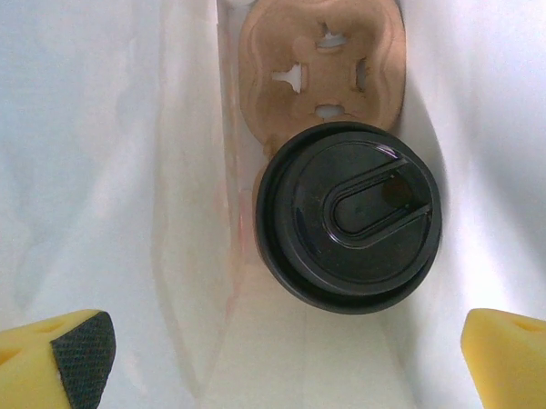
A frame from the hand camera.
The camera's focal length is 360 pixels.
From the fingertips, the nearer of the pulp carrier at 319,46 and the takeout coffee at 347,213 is the takeout coffee.
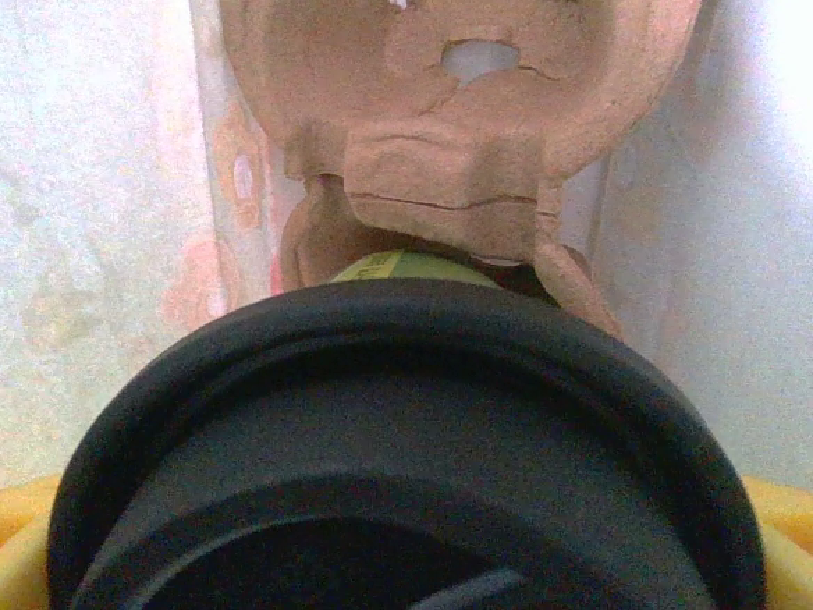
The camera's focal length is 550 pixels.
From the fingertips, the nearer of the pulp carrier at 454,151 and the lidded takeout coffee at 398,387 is the lidded takeout coffee.
